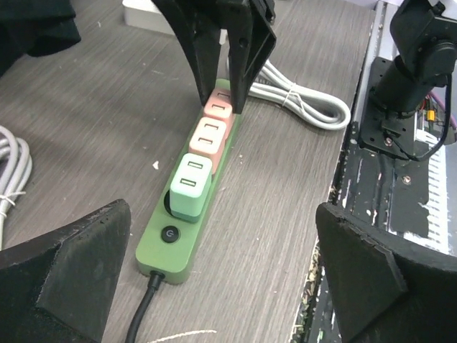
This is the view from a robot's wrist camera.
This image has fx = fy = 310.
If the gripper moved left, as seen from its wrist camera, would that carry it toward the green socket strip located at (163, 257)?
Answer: yes
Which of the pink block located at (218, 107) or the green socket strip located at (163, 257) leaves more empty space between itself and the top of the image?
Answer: the green socket strip
